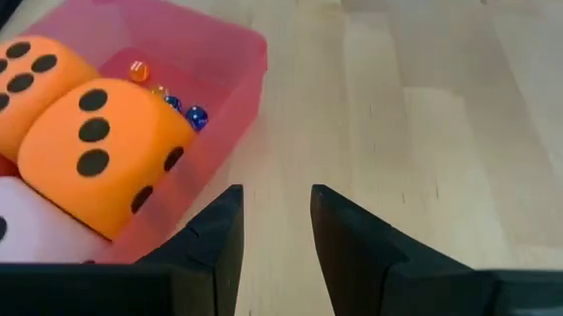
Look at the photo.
<question>In the gripper's frame of reference, is the orange dice up or down from the jaws' axis, and how much (m)? Digits only. Use signs: + is up.</question>
<answer>0.020</answer>
<question>How far must you still advance to be level with the orange dice (m)? Digits only.</question>
<answer>0.108</answer>
<question>sideways offset the orange dice vs gripper
Measure in m. Digits only. Count right as positive.</question>
<answer>-0.162</answer>
